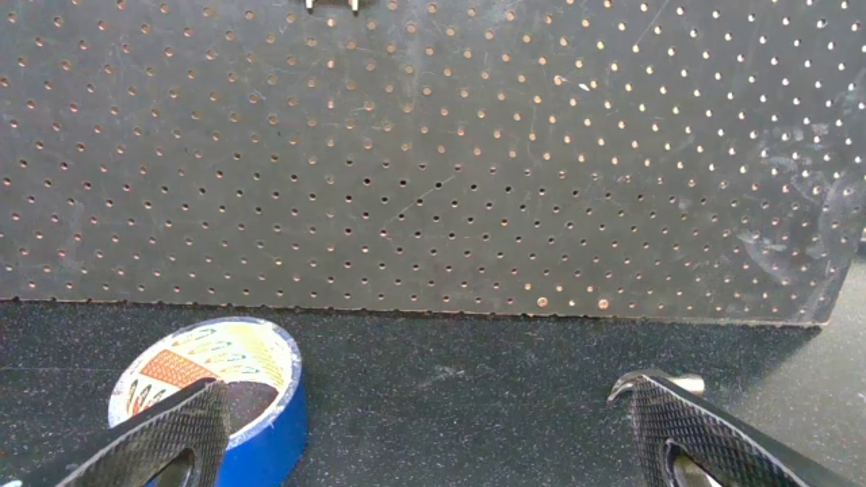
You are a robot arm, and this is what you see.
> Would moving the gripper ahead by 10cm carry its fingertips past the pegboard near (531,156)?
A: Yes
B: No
B
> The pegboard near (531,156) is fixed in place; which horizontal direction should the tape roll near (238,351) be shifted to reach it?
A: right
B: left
A
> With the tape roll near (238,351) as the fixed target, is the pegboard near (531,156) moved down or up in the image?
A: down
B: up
A
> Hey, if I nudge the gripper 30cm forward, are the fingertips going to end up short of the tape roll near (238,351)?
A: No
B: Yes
A
